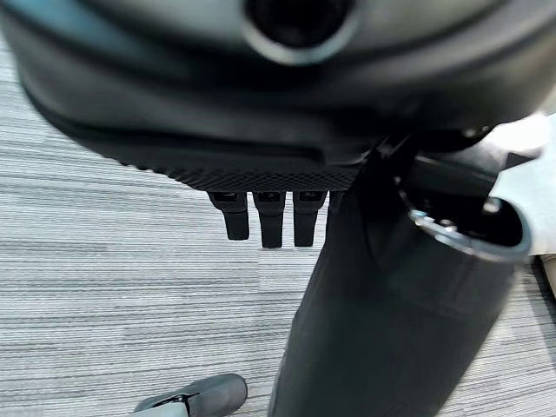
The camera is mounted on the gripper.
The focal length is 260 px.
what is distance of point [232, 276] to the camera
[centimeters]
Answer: about 61.1 centimeters
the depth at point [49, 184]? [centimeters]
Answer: about 60.8 centimeters
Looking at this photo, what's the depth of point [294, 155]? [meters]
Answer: about 0.066 meters
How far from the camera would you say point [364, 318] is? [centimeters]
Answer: about 7.0 centimeters
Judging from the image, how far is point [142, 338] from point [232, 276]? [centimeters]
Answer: about 21.2 centimeters
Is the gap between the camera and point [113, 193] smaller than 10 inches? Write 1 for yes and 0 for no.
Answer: 0
